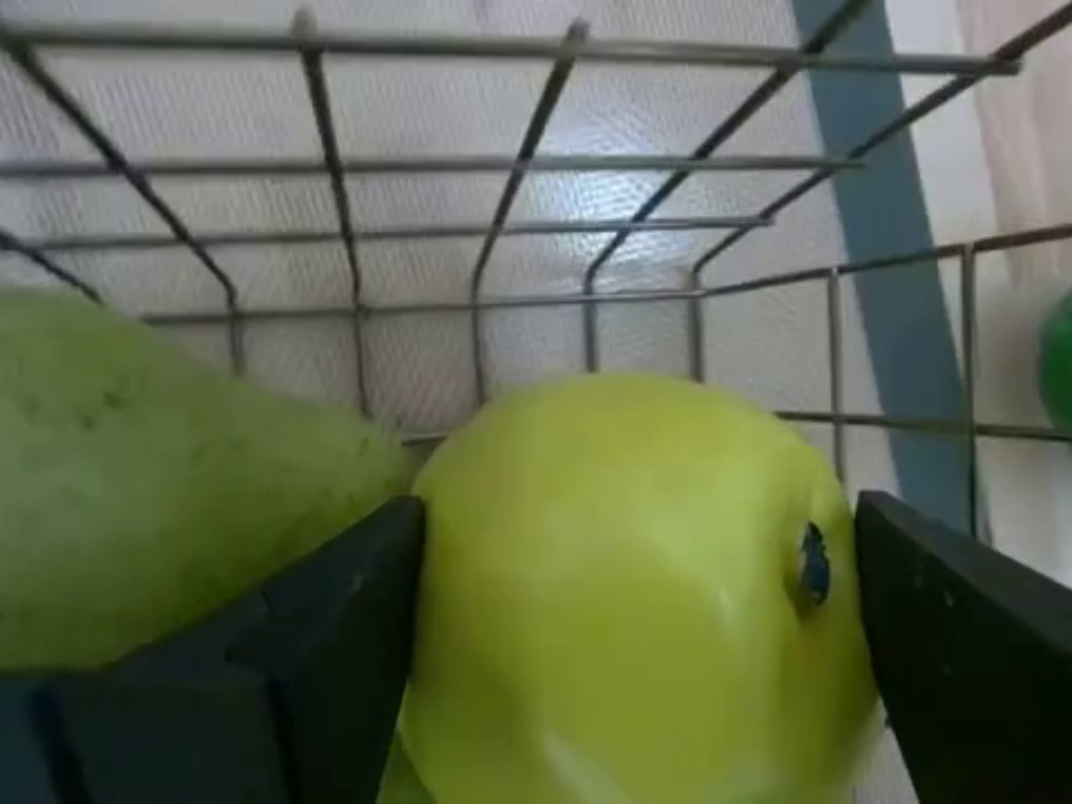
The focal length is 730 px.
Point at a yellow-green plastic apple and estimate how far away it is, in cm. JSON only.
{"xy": [642, 671], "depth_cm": 8.2}
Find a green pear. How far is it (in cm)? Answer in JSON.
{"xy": [81, 483], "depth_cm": 8.4}
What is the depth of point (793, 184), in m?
0.184
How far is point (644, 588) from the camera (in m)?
0.083
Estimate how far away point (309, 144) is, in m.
0.155
